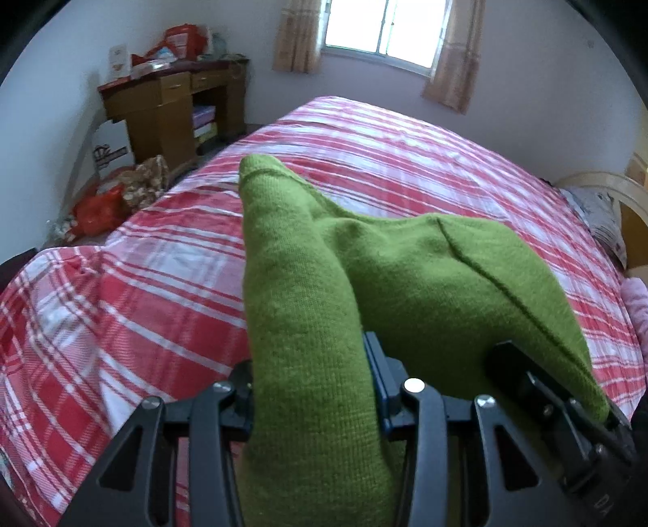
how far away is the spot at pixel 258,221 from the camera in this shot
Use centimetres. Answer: 12.4
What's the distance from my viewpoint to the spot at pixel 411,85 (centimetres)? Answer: 146.8
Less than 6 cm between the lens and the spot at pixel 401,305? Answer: Nope
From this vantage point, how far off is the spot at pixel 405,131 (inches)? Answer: 29.5
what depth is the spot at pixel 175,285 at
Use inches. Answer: 8.1
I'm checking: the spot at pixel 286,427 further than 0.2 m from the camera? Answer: Nope
